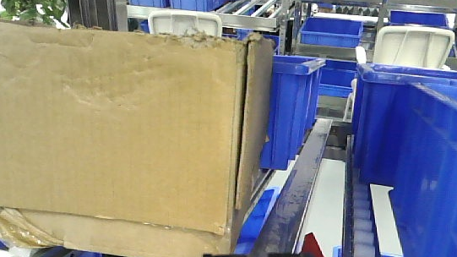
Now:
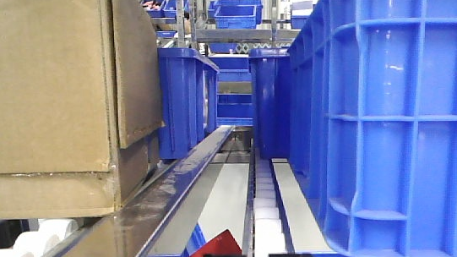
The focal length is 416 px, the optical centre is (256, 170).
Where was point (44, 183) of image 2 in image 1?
[165, 232]
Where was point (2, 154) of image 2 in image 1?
[134, 205]
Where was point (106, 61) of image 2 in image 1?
[235, 132]
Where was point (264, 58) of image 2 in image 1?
[380, 84]
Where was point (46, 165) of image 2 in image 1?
[170, 220]
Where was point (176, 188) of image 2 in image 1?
[278, 239]
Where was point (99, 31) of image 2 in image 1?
[232, 107]
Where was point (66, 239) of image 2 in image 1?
out of view
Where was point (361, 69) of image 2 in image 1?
out of view
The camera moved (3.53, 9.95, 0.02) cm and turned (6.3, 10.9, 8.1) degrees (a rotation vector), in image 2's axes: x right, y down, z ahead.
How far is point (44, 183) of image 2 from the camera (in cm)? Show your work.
Match in image 1: (165, 232)
Lens distortion: small
Corrected for the turn = (165, 232) rotated by (-6.3, -10.9, -8.1) degrees = (88, 304)
Parallax in y = 304 - 183 = 121 px
Pixels from centre = 304 - 170 = 134 px
Depth = (focal length * move down - pixels from centre * move ahead) / parallax = (416 * 9.95 - 134 * 0.02) / 121 = (4139.2 - 2.68) / 121 = 4136.52 / 121 = 34.2 cm
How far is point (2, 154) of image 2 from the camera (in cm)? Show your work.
Match in image 1: (134, 205)
Lens distortion: small
Corrected for the turn = (134, 205) rotated by (-6.3, -10.9, -8.1) degrees = (49, 281)
Parallax in y = 281 - 154 = 127 px
Pixels from centre = 281 - 170 = 111 px
Depth = (focal length * move down - pixels from centre * move ahead) / parallax = (416 * 9.95 - 111 * 0.02) / 127 = (4139.2 - 2.22) / 127 = 4136.98 / 127 = 32.6 cm
